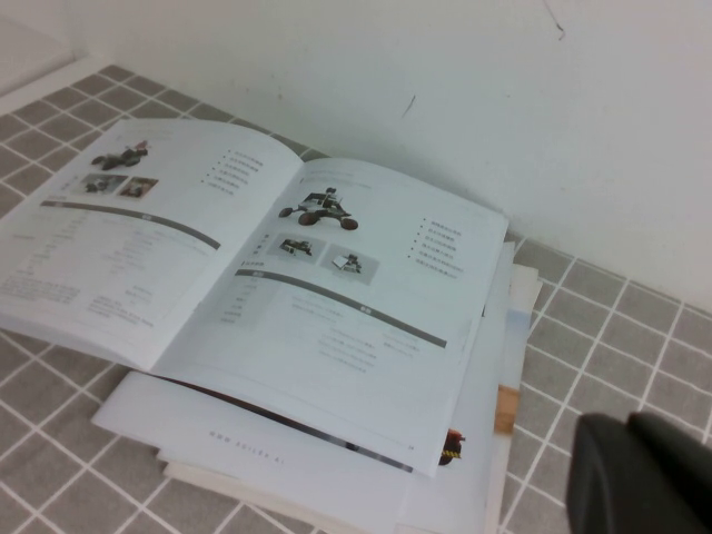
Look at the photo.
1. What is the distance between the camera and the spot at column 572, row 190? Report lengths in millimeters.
584
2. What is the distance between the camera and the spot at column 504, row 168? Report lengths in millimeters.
606
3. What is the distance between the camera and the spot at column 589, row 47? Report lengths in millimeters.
493
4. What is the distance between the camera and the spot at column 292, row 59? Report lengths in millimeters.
656
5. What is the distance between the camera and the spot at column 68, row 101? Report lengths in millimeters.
740
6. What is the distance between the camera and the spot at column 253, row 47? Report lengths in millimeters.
673
